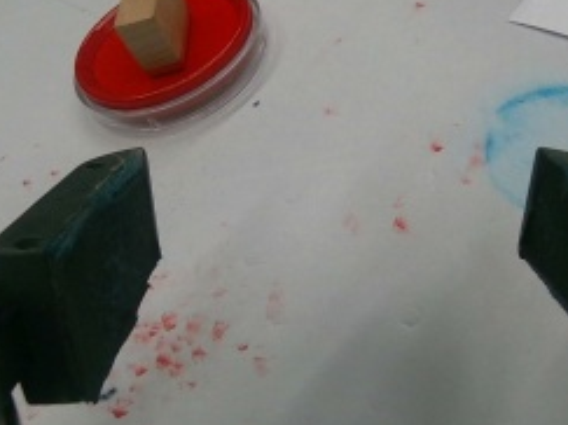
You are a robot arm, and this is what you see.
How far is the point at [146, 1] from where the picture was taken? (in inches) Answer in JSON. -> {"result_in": 6.8}
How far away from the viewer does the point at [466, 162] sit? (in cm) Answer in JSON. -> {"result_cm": 14.6}
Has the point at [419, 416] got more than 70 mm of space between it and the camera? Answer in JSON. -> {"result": true}
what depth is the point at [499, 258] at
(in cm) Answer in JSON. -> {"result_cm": 12.8}
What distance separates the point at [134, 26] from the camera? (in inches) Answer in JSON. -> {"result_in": 6.7}
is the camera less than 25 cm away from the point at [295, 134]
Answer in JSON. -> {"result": true}
